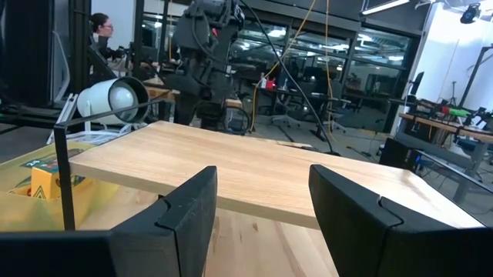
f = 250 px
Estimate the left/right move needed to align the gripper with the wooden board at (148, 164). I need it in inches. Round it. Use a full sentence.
The lateral shift required before the jaws line up with the wooden board at (148, 164) is 4 in to the left.

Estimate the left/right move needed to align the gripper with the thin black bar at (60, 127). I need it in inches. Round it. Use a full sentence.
The lateral shift required before the jaws line up with the thin black bar at (60, 127) is 7 in to the left.

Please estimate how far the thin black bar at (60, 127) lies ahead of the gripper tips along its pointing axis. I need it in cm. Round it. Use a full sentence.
Along where the gripper points, the separation between its tips and the thin black bar at (60, 127) is 11 cm.

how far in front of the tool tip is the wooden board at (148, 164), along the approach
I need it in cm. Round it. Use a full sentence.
Along where the gripper points, the separation between its tips and the wooden board at (148, 164) is 13 cm.

